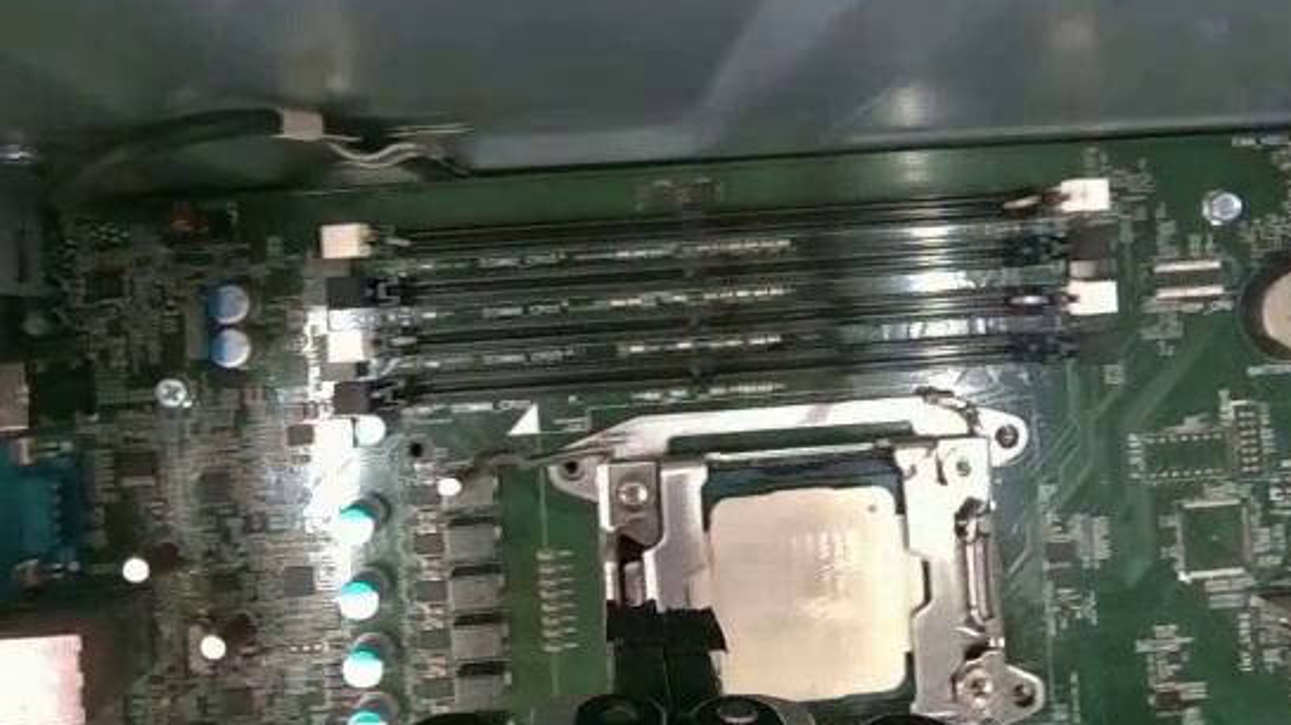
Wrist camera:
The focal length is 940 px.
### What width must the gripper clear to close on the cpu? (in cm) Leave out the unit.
4.3

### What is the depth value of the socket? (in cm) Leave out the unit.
19.7

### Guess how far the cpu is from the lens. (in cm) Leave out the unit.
19.4

